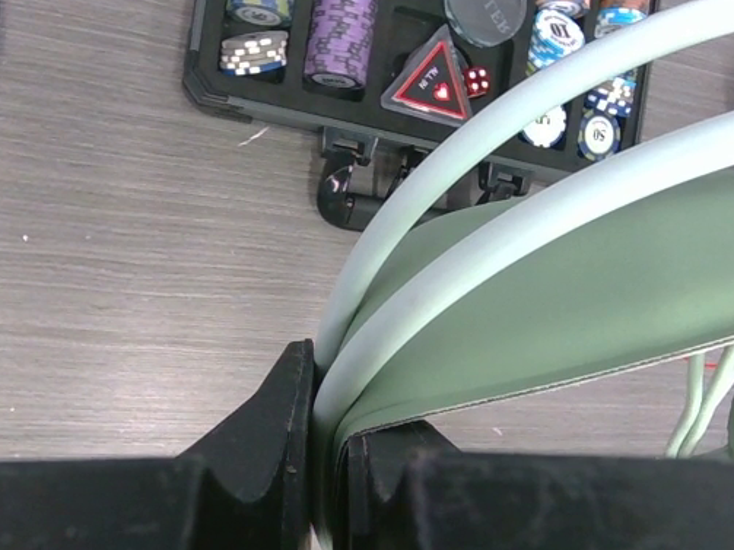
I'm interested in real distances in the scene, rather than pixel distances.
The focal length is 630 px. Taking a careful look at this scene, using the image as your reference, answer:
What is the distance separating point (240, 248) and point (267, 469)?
1.217 feet

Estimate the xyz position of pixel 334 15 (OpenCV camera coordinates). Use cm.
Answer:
(-2.0, -15.5, 37.8)

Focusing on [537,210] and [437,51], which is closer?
[537,210]

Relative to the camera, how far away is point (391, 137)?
41.0 cm

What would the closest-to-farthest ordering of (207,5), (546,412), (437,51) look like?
(207,5), (437,51), (546,412)

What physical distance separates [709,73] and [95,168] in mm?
522

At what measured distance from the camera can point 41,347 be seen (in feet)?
1.272

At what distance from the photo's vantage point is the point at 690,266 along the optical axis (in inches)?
3.67

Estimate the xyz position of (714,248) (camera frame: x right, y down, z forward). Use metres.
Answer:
(0.051, -0.004, 0.094)

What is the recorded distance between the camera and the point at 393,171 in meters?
0.460

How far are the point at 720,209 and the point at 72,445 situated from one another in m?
0.405

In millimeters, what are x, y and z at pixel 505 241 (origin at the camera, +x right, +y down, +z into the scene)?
(19, -5, 87)

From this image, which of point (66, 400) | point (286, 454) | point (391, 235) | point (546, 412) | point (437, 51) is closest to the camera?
point (286, 454)

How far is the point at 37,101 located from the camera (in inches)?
14.99

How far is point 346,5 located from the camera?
14.89 inches

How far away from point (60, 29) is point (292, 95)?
151 mm

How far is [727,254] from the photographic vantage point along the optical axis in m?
0.093

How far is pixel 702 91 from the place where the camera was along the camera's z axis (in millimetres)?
572

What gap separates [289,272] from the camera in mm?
444

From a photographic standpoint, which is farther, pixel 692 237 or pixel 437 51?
pixel 437 51

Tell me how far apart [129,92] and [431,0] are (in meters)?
0.205
